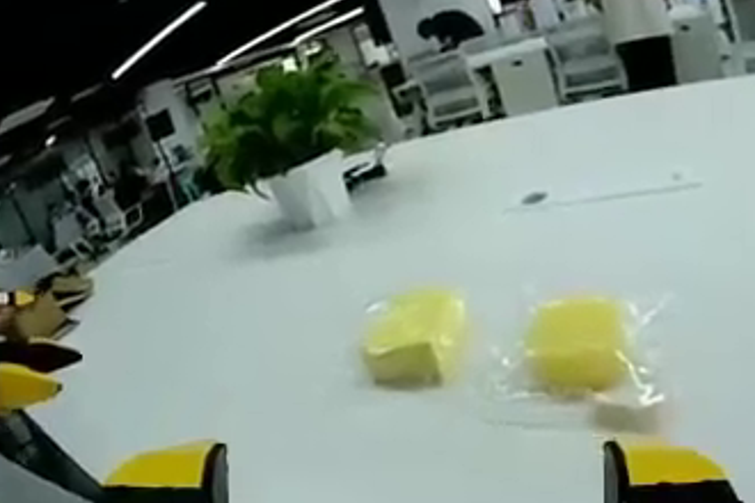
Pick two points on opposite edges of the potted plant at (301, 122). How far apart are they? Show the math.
Physical size ≈ 27.2 cm
Endpoints: (265, 186), (334, 65)
Size in the image = √((334 − 265)² + (186 − 65)²) = 139 px
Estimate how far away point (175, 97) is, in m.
5.701
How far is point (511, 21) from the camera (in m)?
5.480
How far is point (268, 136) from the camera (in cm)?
84.8
